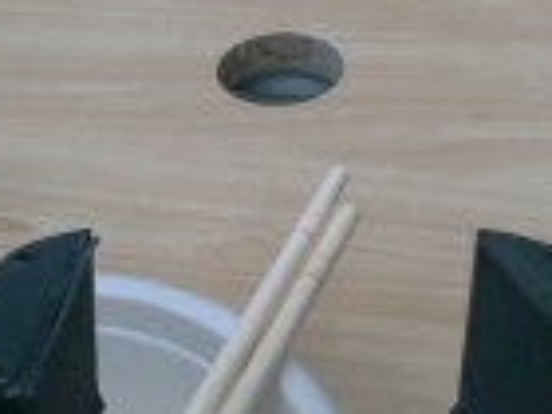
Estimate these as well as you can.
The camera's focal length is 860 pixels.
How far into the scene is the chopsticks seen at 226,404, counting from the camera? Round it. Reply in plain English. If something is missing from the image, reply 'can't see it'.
From where the picture was taken, the chopsticks seen at 226,404 is about 17 cm away.

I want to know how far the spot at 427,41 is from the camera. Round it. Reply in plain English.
The camera is separated from the spot at 427,41 by 35 cm.

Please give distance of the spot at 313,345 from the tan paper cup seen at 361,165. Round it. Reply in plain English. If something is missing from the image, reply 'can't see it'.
can't see it

